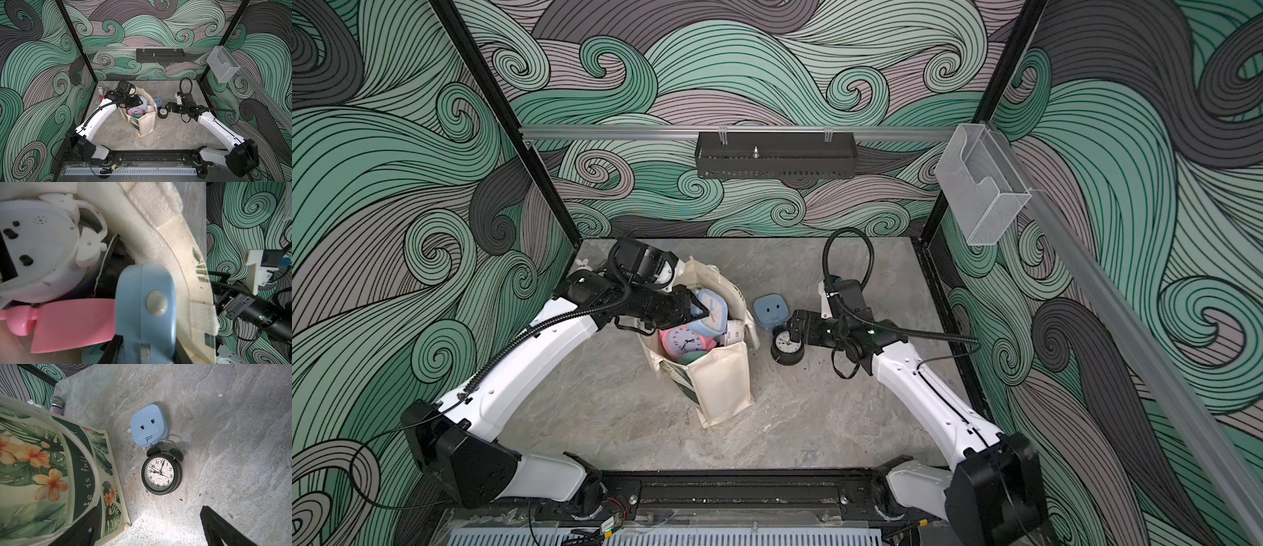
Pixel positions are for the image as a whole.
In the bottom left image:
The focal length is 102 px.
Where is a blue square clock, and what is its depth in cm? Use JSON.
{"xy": [149, 426], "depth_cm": 25.5}
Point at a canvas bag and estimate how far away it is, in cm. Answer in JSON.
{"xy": [47, 466], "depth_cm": 16.4}
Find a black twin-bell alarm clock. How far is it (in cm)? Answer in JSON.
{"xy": [161, 472], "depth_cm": 22.8}
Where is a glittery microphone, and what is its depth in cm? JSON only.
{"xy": [57, 405], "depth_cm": 49.1}
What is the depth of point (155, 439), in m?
0.248
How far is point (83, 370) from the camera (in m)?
0.495
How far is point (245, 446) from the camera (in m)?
0.203
